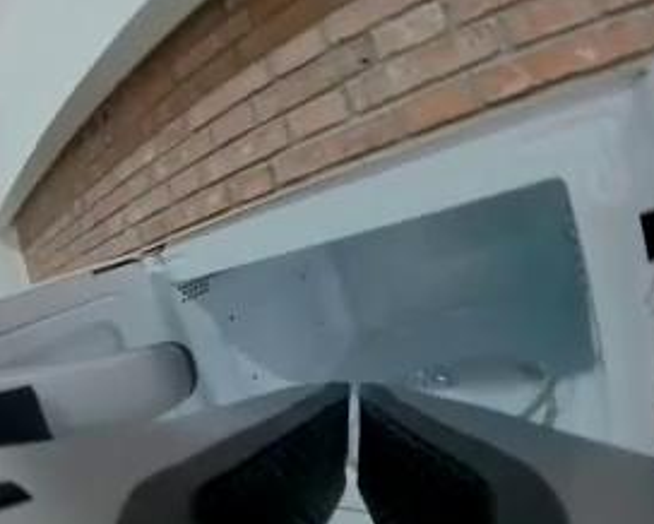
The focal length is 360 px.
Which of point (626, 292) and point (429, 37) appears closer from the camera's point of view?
point (626, 292)

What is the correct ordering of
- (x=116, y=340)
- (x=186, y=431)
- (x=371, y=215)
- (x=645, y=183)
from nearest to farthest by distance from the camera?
(x=186, y=431)
(x=645, y=183)
(x=371, y=215)
(x=116, y=340)

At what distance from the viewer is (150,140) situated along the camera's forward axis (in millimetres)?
786

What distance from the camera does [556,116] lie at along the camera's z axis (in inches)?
4.89

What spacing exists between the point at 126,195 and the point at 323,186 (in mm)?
898

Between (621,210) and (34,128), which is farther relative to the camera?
(34,128)

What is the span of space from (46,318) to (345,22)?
1.726 feet

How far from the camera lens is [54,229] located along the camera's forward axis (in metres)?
1.249

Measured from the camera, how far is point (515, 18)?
36.4cm

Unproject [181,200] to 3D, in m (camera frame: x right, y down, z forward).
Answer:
(-0.326, -0.131, 0.780)

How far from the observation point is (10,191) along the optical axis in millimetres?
1099

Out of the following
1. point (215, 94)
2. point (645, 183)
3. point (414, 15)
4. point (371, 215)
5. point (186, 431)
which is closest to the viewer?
point (186, 431)

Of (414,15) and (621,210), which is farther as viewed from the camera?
(414,15)

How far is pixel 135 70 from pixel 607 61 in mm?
942

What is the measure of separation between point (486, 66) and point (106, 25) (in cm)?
68.9

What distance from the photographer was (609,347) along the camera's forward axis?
5.61 inches

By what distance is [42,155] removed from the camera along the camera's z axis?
36.96 inches

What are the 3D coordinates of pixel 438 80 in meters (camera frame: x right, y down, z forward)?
(0.152, -0.244, 0.440)

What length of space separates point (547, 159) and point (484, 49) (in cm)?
36.8

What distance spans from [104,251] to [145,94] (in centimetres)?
53.0

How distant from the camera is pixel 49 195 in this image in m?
1.204

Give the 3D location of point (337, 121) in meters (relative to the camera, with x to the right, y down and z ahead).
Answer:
(0.015, -0.215, 0.531)

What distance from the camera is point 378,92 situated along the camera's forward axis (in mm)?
485
